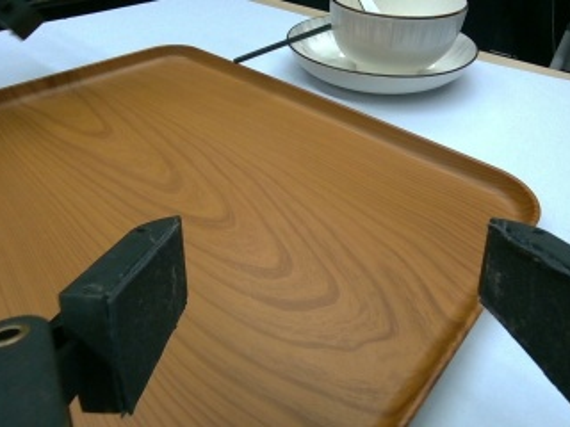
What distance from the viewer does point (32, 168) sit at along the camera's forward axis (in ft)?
0.840

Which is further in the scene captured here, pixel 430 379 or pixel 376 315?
pixel 376 315

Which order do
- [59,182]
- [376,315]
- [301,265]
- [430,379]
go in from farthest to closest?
1. [59,182]
2. [301,265]
3. [376,315]
4. [430,379]

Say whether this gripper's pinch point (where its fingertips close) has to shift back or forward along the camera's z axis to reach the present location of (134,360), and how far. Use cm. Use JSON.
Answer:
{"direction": "back", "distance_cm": 4.0}

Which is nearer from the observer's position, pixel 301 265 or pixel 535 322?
pixel 535 322

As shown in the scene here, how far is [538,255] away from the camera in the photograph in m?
0.076

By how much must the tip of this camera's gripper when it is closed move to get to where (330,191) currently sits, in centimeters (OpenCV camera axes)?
(1.5, -2.0, 12.5)

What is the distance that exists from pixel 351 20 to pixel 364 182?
0.146 metres

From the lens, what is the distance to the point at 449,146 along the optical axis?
28.2 centimetres

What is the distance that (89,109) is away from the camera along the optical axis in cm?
31.7

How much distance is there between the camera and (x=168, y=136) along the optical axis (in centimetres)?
28.5

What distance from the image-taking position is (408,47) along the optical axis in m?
0.300

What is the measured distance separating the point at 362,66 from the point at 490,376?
10.35 inches

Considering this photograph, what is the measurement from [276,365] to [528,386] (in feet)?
0.326

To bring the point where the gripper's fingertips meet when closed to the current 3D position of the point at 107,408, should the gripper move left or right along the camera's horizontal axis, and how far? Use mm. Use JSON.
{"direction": "left", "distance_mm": 44}

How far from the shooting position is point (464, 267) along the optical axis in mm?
191

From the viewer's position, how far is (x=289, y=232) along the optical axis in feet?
0.689

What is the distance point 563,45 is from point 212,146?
138.9cm

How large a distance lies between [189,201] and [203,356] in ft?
0.329

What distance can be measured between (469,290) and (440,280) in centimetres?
1.3

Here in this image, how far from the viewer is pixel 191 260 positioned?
195 millimetres

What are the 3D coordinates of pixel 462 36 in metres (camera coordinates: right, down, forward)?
(0.165, -0.165, 0.352)

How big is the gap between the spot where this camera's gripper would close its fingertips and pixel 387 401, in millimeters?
75

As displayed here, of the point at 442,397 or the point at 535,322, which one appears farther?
the point at 442,397

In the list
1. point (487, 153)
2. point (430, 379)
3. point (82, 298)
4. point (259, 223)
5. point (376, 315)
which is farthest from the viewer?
point (487, 153)

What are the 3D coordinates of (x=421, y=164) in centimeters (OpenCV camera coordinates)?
(9.2, -3.3, 25.8)

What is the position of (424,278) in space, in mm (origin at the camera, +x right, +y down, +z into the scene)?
(68, 32, 186)
